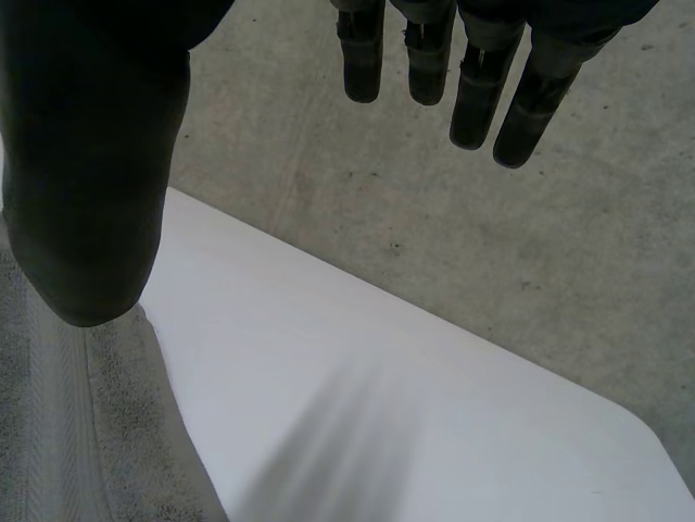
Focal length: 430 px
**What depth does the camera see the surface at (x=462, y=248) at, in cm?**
Roughly 65.6cm.

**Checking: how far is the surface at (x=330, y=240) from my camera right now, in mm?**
723mm.

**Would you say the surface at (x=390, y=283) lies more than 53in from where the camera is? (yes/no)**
no

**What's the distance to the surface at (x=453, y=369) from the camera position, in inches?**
I'd estimate 22.0in.

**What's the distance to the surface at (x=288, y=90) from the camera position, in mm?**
Maybe 685mm.

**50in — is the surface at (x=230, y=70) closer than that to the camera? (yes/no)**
yes

